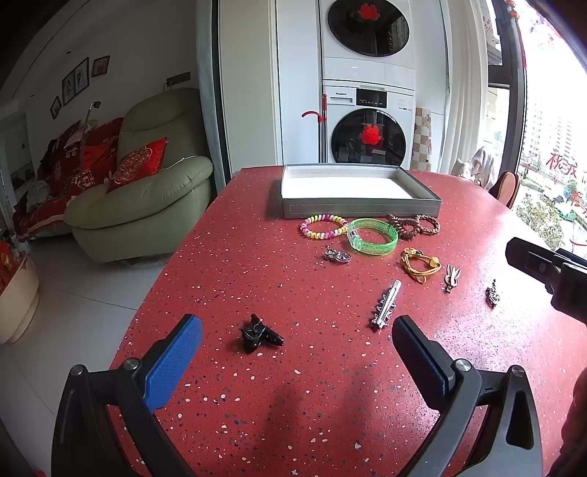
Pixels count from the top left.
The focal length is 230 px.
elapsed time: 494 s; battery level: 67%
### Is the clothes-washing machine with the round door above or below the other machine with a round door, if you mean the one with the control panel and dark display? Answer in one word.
Below

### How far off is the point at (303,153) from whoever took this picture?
~137.4 centimeters

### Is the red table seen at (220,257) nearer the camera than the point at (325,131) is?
Yep

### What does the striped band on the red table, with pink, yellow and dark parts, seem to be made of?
Small beads

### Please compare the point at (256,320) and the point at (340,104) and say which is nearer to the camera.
The point at (256,320)

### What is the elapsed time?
The elapsed time is 494 seconds.

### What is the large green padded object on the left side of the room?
It is a sofa or armchair.

